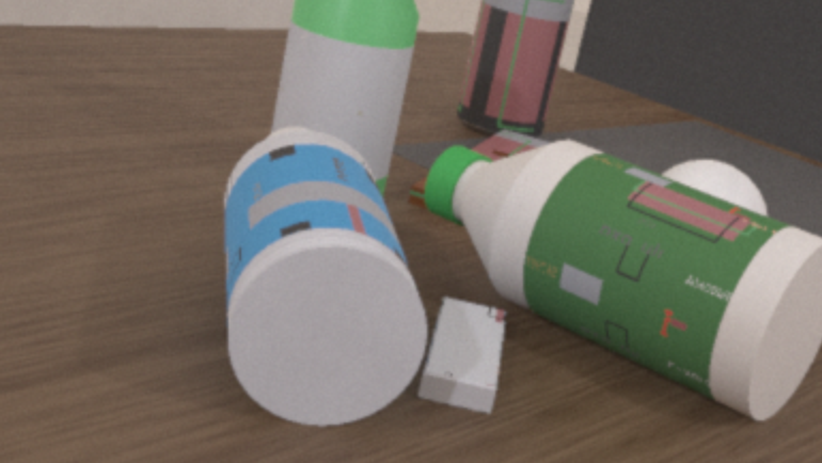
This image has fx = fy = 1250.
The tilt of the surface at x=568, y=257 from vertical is 6°.
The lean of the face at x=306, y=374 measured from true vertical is 0°.
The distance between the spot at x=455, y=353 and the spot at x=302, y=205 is 7.4 cm.
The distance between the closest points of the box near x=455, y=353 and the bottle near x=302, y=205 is 1.2 cm.
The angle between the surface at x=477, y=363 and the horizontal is 0°.
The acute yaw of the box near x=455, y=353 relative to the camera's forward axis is 3°.
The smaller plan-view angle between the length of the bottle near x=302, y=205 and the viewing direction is 12°.
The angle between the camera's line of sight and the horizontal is 19°.
